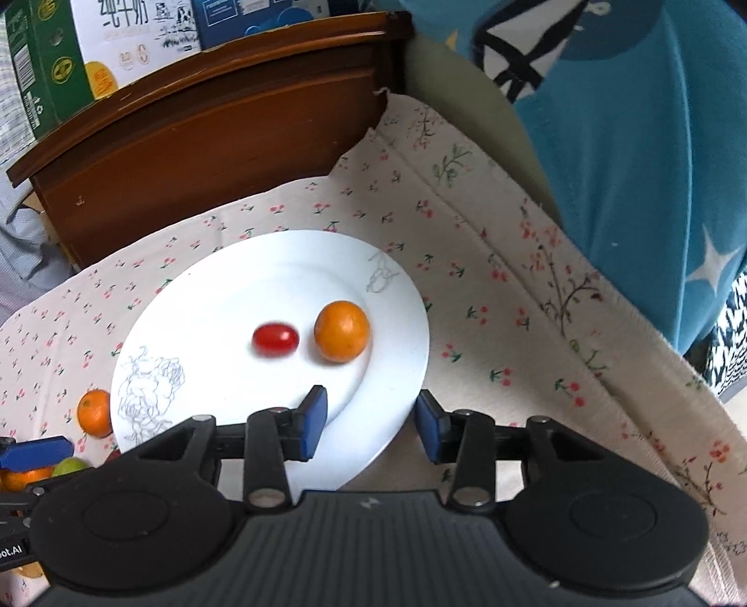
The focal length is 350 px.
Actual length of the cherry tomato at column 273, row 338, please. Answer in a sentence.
It's about 2.5 cm long.
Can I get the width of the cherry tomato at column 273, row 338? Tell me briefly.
1.7 cm, roughly.
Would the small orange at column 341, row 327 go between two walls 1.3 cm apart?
Nope
